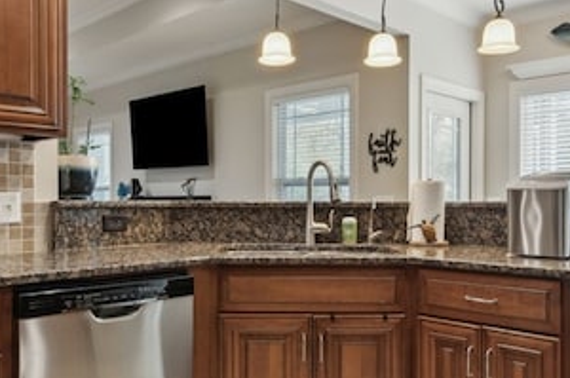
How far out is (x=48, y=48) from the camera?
78.3 inches

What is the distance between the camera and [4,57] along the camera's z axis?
1889 mm

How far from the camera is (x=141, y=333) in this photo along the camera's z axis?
76.9 inches

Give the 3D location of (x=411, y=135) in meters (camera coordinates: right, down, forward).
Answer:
(0.93, -0.39, 4.16)

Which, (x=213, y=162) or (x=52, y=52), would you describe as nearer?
(x=52, y=52)

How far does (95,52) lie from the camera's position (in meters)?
5.76

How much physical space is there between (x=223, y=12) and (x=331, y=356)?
125 inches

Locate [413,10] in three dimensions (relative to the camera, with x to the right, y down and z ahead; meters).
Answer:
(0.93, -1.30, 4.12)

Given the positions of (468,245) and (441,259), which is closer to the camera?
(441,259)

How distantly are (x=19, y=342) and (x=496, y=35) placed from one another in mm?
2220

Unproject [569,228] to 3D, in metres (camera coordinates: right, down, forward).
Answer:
(1.03, 0.14, 2.05)

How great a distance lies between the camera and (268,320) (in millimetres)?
2184

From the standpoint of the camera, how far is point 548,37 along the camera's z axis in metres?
4.60

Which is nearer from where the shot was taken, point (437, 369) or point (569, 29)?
point (437, 369)

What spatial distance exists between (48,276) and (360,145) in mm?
3121

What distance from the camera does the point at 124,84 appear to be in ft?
22.4

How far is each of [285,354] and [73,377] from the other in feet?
2.57

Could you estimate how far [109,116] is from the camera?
7.18 m

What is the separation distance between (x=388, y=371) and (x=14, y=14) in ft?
6.10

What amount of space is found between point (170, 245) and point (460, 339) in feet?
4.37

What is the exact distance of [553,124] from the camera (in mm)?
4678

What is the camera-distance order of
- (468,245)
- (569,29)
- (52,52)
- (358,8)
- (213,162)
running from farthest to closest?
1. (213,162)
2. (569,29)
3. (358,8)
4. (468,245)
5. (52,52)

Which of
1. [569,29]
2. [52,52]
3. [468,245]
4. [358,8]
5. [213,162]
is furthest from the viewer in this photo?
[213,162]
